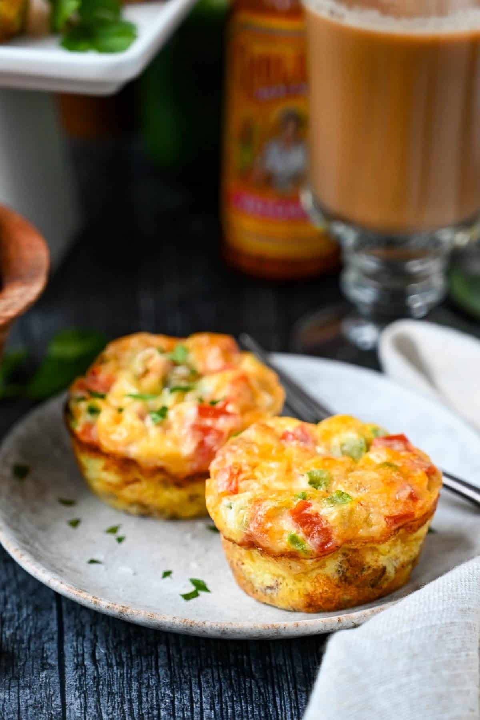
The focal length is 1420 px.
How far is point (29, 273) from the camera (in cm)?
45.9
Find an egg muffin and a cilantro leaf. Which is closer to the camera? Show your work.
Egg muffin: pixel (320, 511), depth ≈ 40.8 cm
Cilantro leaf: pixel (65, 361), depth ≈ 52.9 cm
Comparison: 40.8 < 52.9
Answer: egg muffin
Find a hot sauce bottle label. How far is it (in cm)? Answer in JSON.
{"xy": [268, 140], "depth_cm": 59.1}
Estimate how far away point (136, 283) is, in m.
0.624
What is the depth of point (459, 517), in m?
0.454
